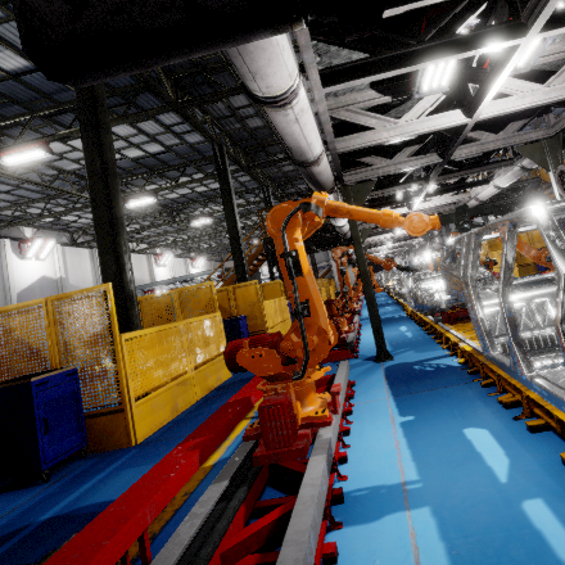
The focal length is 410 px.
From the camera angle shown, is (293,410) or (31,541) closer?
(293,410)

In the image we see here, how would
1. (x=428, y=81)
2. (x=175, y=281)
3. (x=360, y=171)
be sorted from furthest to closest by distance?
(x=175, y=281)
(x=360, y=171)
(x=428, y=81)

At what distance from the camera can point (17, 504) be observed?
4.97 meters

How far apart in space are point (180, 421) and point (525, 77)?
7.77 m

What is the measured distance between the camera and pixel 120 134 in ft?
54.4

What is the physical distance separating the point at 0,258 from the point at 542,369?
2798cm

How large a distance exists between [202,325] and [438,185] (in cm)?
734

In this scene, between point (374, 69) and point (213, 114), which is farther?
point (213, 114)

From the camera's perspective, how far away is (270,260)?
1812cm

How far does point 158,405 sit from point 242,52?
5630mm

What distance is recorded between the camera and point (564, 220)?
4971 millimetres

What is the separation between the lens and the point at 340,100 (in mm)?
5645

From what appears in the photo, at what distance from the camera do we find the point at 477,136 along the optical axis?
711 cm

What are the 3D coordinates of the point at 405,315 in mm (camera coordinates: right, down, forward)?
(4357, 1107, 14348)

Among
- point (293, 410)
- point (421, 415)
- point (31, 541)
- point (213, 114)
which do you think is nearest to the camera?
point (293, 410)

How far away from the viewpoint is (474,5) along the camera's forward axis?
342 cm

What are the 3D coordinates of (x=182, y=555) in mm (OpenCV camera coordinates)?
(-545, 1523, 2590)

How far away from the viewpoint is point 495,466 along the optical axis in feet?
10.2

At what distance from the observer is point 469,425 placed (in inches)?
155

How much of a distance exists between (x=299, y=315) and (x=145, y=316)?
25.0 feet

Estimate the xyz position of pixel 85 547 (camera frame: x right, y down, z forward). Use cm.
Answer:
(-91, 123, 219)

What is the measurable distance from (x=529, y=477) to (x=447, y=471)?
0.58 m

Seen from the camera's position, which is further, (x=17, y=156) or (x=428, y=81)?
(x=17, y=156)
